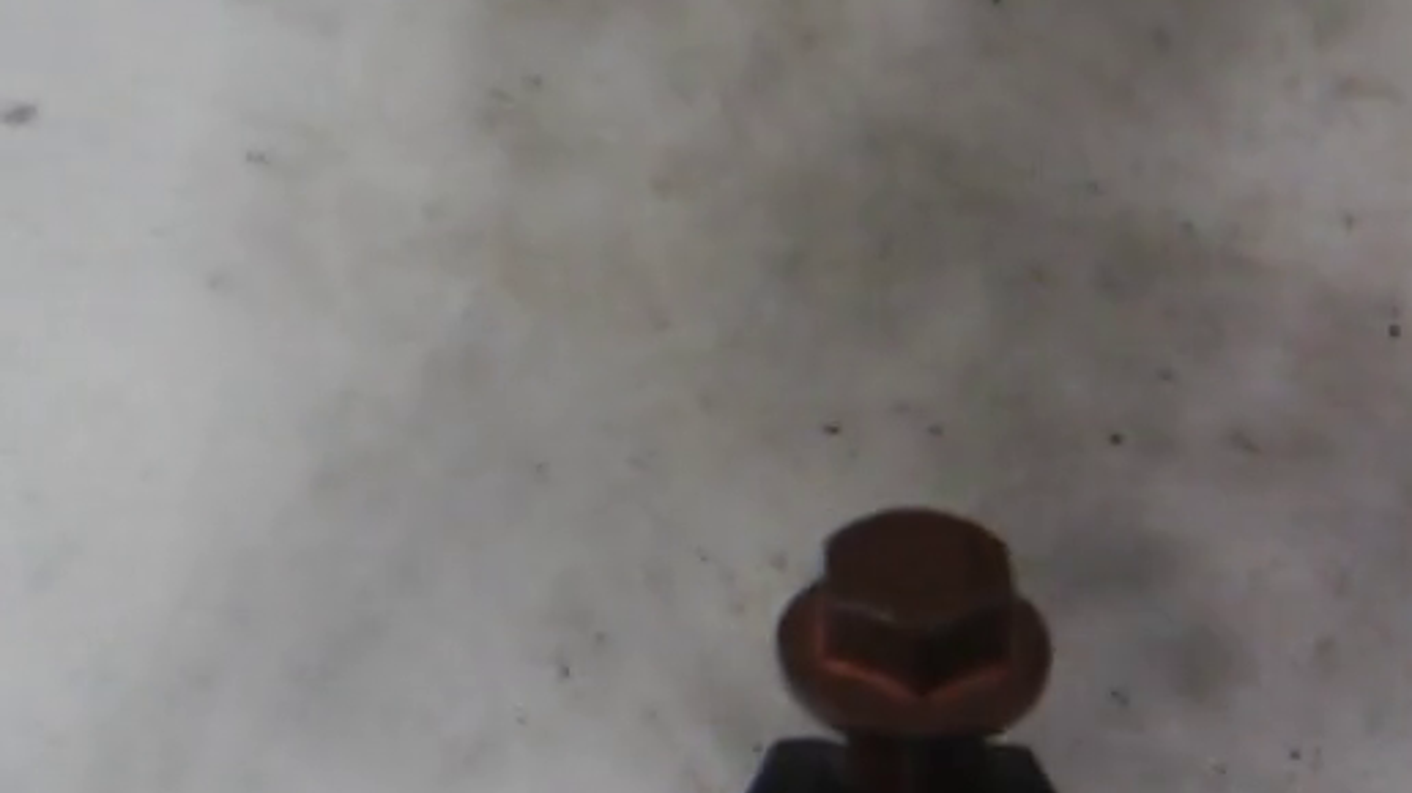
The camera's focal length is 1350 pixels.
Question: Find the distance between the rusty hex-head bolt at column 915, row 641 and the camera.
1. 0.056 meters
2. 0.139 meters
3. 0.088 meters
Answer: 3. 0.088 meters

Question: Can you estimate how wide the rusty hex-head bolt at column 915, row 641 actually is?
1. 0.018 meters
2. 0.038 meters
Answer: 1. 0.018 meters

